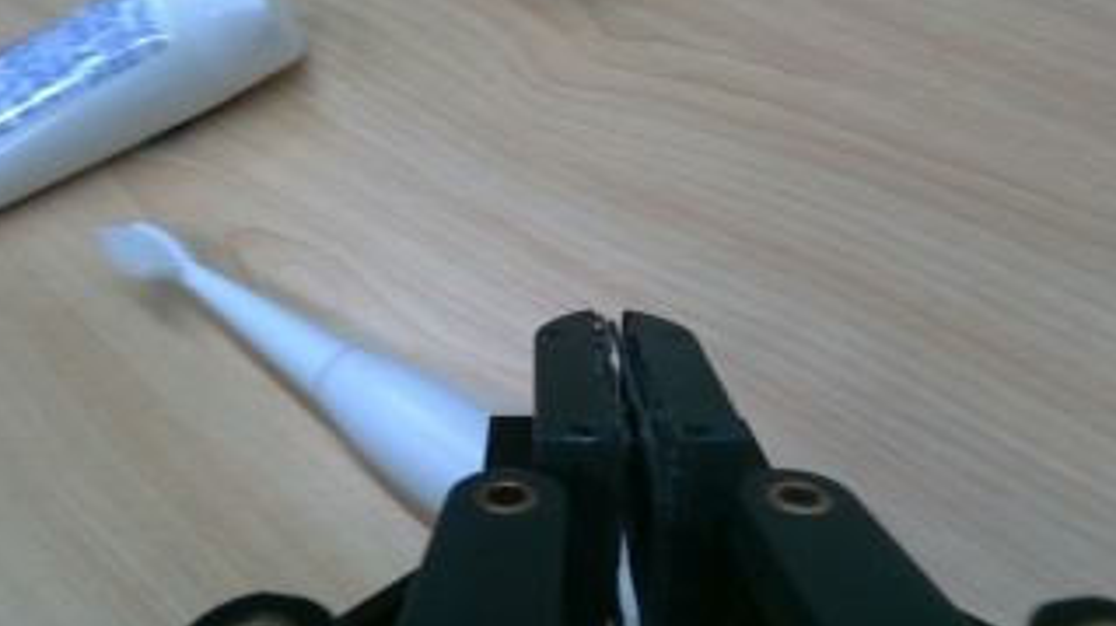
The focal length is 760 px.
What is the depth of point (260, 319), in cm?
19.0
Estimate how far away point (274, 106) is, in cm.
23.8
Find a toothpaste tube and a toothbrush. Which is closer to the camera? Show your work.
Toothpaste tube: pixel (50, 71), depth ≈ 21.4 cm
Toothbrush: pixel (330, 368), depth ≈ 17.9 cm
Depths: 17.9 < 21.4
Closer to the camera: toothbrush
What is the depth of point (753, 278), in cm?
18.6
